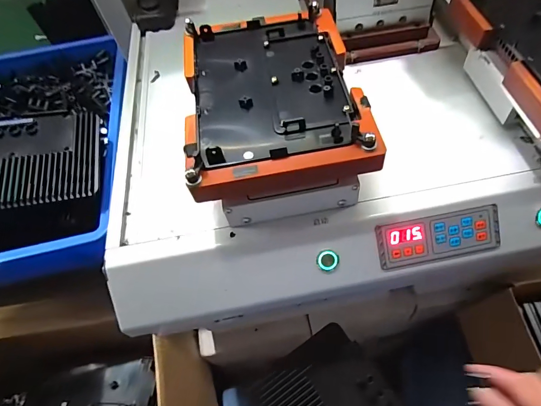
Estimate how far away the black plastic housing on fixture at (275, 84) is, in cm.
32.1
